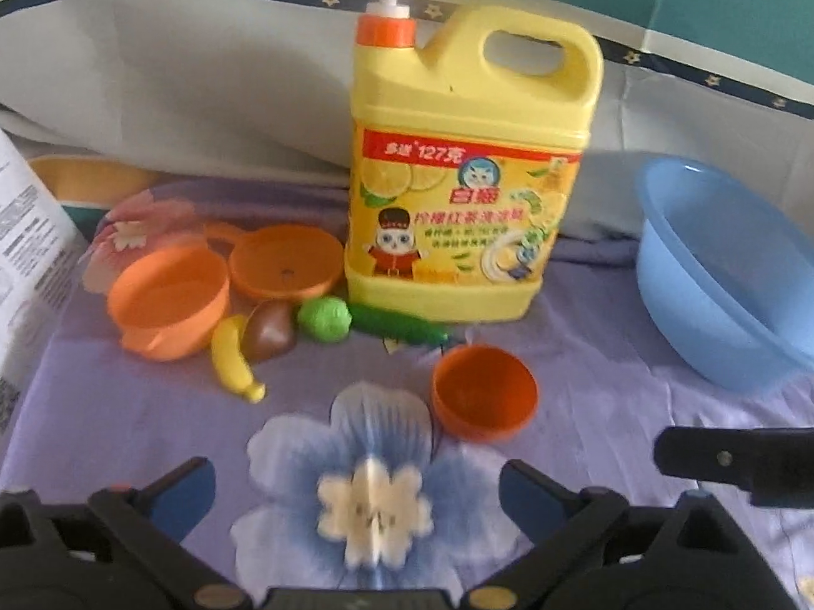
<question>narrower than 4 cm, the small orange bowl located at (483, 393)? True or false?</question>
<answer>False.</answer>
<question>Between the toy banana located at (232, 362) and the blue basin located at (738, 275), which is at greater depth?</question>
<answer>The blue basin is deeper.</answer>
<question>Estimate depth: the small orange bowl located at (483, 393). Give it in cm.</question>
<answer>Depth: 28.8 cm.</answer>
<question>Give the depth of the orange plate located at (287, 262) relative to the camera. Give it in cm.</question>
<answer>The camera is 36.2 cm from the orange plate located at (287, 262).</answer>
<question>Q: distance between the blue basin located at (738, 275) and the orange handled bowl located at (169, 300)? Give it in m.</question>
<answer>My estimate is 0.589 m.</answer>
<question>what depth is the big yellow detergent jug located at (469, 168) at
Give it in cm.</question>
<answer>Looks like 25.0 cm.</answer>
